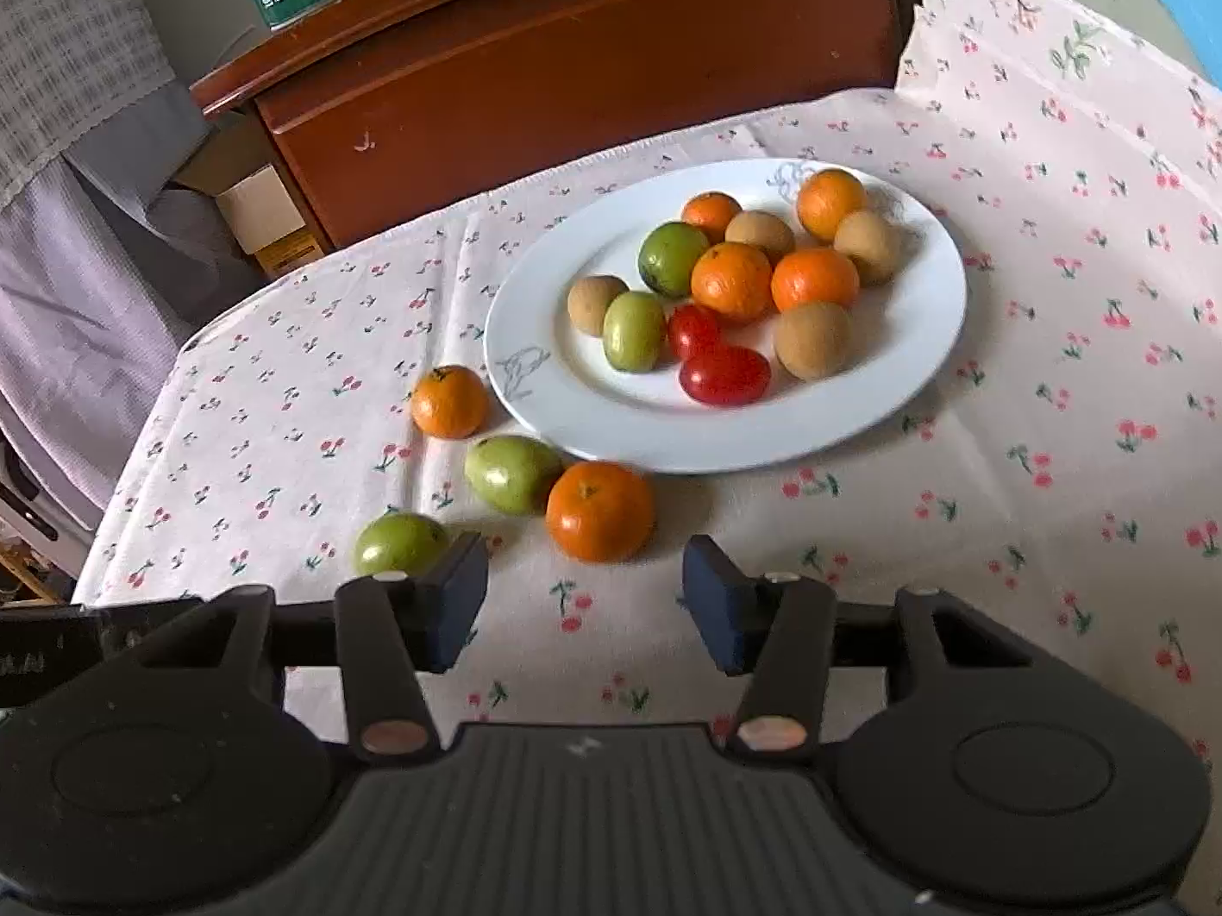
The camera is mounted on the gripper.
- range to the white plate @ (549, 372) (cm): 25.5
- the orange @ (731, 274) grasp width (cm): 3.0
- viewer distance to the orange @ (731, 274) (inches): 9.3
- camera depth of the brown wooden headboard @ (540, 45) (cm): 35.1
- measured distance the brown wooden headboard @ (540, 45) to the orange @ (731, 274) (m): 0.221
